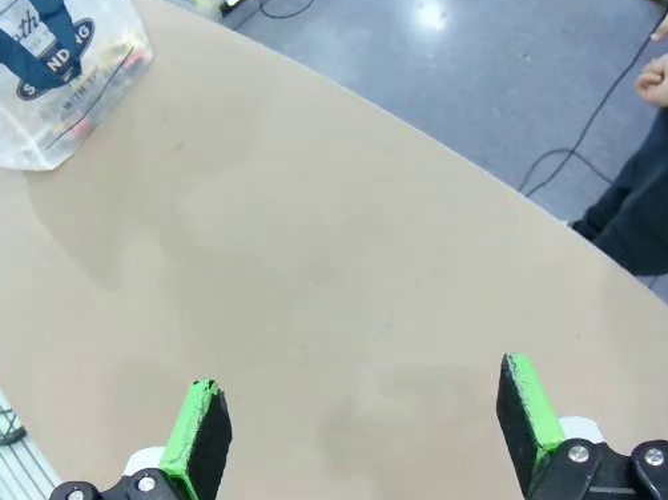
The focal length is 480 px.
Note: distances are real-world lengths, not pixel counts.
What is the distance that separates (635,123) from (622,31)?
51.3 cm

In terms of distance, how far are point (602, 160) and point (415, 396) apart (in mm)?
1455

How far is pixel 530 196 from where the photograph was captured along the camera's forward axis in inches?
59.48

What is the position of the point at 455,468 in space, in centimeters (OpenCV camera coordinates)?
(12.1, 21.2, 42.8)

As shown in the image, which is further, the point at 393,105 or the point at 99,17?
the point at 393,105

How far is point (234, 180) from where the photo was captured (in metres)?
0.573

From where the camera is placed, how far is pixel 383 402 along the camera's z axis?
461 millimetres

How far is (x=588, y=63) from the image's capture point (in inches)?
65.58

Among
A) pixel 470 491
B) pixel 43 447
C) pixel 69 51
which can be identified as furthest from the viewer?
pixel 69 51

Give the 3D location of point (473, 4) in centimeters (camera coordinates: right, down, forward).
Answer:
(60.3, -104.6, 182.4)

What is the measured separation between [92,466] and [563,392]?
0.520m

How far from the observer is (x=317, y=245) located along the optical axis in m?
0.529

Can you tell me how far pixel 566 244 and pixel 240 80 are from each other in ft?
1.535

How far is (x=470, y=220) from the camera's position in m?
0.517

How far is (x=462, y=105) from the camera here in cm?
165.2

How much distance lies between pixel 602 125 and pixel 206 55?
1.506 meters

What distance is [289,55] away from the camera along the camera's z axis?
1823 millimetres

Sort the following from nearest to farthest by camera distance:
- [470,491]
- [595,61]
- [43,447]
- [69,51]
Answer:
[470,491] → [43,447] → [69,51] → [595,61]

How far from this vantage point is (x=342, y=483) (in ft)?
1.430

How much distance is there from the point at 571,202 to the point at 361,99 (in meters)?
1.176

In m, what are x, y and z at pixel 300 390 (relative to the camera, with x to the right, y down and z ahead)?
(-0.034, 0.142, 0.475)

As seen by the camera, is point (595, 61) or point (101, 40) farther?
point (595, 61)

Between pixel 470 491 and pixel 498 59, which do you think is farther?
pixel 498 59
